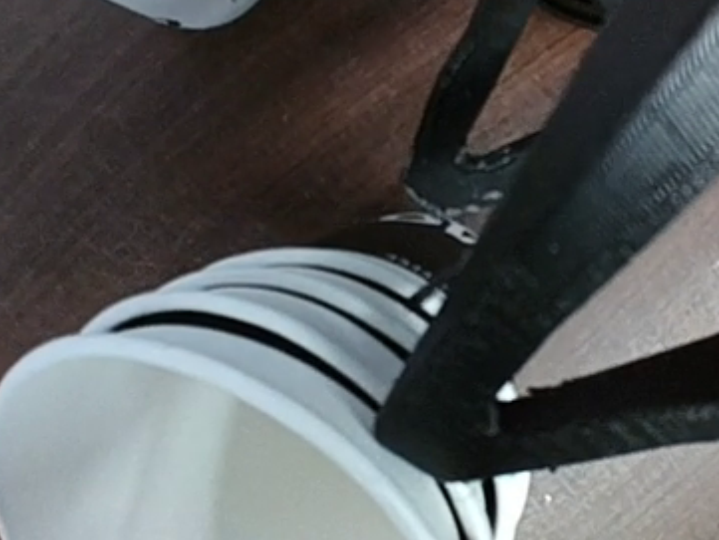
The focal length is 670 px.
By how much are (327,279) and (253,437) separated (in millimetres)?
50

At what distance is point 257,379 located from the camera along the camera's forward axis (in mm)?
87

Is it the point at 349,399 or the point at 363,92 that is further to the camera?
the point at 363,92

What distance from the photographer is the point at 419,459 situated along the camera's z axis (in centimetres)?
8.6

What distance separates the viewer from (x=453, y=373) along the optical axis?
0.244 feet

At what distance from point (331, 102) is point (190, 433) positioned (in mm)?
155

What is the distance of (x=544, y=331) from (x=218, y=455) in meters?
0.10

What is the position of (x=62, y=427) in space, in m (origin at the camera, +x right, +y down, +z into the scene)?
(-0.054, 0.028, 0.112)

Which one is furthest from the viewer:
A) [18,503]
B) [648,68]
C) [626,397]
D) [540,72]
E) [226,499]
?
[540,72]

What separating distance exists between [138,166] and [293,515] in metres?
0.17

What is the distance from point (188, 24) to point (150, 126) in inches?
1.80

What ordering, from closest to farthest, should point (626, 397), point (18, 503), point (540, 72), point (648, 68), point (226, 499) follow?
point (648, 68), point (626, 397), point (18, 503), point (226, 499), point (540, 72)

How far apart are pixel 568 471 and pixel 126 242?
0.21 metres

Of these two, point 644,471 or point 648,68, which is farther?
point 644,471

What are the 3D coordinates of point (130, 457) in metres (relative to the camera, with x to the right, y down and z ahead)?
(-0.048, 0.038, 0.131)

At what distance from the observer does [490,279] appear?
0.213 feet

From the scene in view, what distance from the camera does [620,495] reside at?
261mm

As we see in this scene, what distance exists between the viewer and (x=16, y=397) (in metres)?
0.10

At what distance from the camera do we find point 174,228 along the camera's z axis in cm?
26.7

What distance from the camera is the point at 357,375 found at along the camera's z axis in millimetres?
98

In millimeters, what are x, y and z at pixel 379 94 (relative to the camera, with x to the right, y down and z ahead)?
(7, -68, 256)

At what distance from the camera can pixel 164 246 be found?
26.8 centimetres

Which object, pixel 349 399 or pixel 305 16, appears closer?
pixel 349 399
